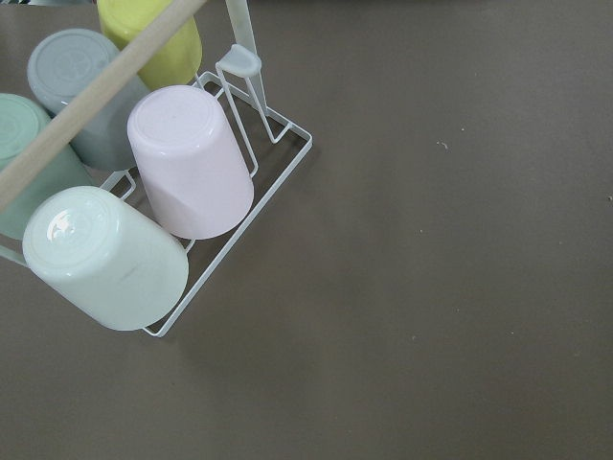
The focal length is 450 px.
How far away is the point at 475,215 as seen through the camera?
406 mm

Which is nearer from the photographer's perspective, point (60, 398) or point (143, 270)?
point (143, 270)

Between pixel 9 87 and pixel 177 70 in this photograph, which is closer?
pixel 177 70

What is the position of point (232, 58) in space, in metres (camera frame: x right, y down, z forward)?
(-0.045, -0.105, 0.270)

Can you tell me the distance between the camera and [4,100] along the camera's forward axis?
0.855ft

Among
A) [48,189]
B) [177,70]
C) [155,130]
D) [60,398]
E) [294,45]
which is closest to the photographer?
[155,130]

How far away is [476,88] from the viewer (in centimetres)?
44.8

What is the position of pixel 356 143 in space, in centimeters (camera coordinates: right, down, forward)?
(4.8, -8.6, 42.9)

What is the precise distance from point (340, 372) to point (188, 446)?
132 mm

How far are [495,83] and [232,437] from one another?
411 mm

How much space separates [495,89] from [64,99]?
1.268ft

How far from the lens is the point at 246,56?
0.270 m

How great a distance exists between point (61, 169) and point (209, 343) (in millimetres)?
176

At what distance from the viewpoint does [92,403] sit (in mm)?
356

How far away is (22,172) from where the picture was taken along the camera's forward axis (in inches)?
9.13

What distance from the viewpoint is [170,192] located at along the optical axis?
0.888ft

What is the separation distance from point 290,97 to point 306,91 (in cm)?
1.8

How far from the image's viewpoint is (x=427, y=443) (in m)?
0.348

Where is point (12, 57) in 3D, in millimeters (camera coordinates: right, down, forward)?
(-303, -181, 456)

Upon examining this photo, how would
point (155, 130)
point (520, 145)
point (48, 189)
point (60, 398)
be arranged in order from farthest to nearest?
point (520, 145) > point (60, 398) > point (48, 189) > point (155, 130)

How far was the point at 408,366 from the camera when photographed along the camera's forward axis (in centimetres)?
36.6

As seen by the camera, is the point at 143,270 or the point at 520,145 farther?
the point at 520,145

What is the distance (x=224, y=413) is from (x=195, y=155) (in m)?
0.213
